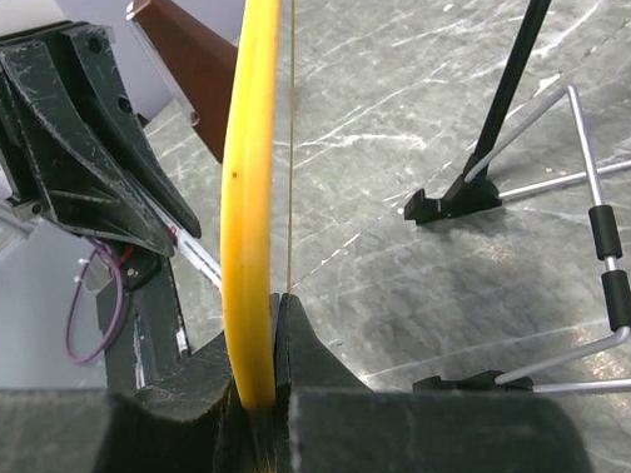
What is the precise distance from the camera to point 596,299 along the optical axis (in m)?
0.322

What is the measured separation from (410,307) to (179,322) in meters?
0.268

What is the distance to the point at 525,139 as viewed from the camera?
410mm

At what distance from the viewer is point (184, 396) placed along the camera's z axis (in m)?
0.072

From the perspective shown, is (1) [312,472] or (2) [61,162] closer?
(1) [312,472]

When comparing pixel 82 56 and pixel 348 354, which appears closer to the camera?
pixel 82 56

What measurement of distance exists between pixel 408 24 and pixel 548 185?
0.291 metres

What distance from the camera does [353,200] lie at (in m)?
0.482

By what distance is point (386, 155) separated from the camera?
0.488m

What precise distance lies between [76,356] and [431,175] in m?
0.485

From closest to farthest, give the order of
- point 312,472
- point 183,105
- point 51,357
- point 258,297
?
point 312,472
point 258,297
point 183,105
point 51,357

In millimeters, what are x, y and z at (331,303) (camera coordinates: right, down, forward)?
(13, 59, 435)

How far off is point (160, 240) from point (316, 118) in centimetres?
36.6

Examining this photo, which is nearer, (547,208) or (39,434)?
(39,434)

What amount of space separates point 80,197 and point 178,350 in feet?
0.939

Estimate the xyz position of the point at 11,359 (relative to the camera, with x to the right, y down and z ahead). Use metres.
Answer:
(-0.450, 0.183, 0.700)

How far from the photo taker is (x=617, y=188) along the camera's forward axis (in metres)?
0.350

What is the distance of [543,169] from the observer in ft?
1.272

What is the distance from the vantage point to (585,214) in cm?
35.3

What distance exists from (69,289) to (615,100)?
2.277 feet

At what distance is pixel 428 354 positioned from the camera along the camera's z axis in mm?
364

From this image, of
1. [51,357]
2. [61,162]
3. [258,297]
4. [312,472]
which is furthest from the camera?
[51,357]

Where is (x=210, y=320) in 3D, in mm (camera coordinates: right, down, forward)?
(-110, 89, 510)
